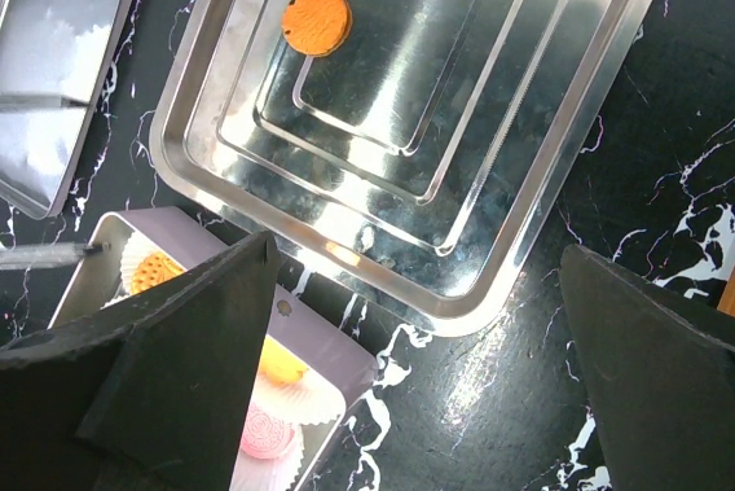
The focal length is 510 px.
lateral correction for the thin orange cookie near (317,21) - left
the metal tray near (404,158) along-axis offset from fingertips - 129 mm
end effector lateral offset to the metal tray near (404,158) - left: 7 mm
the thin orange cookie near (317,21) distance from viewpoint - 308 mm
